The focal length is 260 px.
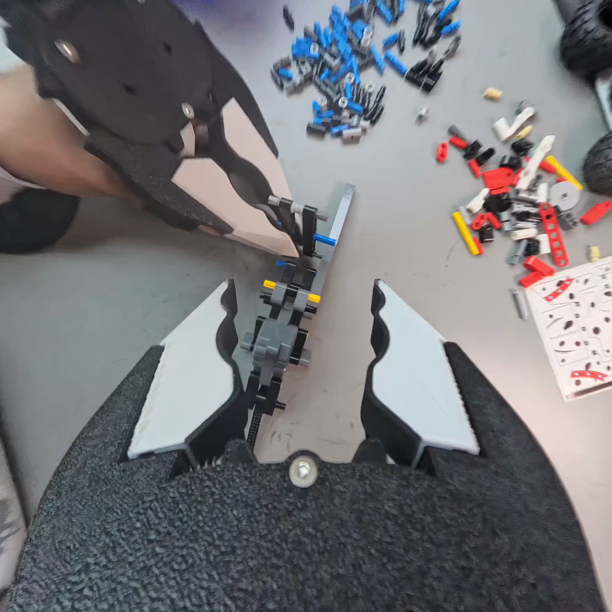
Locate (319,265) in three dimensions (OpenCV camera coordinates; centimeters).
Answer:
(1.1, -3.3, 20.5)

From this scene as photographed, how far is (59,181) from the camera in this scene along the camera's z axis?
0.470 feet

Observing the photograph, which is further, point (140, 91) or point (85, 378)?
point (85, 378)

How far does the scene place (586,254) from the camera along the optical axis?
22.1cm

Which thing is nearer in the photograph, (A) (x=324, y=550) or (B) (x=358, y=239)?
(A) (x=324, y=550)

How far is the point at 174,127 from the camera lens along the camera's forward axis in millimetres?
124

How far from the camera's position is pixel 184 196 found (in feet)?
0.437

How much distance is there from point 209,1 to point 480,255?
1.067ft

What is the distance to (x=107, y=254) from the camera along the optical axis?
216 mm

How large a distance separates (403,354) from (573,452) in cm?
25.6

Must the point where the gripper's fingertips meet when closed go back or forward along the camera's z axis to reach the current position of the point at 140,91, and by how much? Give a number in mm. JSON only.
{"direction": "back", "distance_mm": 39}

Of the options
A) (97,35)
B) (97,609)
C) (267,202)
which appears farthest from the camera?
(267,202)

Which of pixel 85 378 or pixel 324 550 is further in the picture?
pixel 85 378

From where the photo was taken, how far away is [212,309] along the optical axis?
0.107 metres

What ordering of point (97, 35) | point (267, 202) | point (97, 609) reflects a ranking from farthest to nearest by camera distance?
point (267, 202) > point (97, 35) > point (97, 609)

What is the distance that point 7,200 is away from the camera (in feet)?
0.644

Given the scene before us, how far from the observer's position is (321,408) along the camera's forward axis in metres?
0.214

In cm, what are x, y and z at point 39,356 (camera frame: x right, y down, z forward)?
(-21.9, 4.1, 21.1)

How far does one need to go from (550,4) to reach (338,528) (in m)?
0.417

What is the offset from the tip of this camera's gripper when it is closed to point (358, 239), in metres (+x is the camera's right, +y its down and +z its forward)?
(0.045, -0.042, 0.067)

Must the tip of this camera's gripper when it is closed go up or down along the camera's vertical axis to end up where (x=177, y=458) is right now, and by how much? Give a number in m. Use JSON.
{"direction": "down", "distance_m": 0.048}

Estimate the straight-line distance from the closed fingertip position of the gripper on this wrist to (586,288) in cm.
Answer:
24.9

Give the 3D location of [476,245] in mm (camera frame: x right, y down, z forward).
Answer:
(144, -51, 217)

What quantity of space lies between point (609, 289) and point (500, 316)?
97mm

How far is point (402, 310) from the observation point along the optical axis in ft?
0.353

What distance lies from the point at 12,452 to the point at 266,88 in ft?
1.209

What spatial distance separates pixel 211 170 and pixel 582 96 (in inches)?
12.85
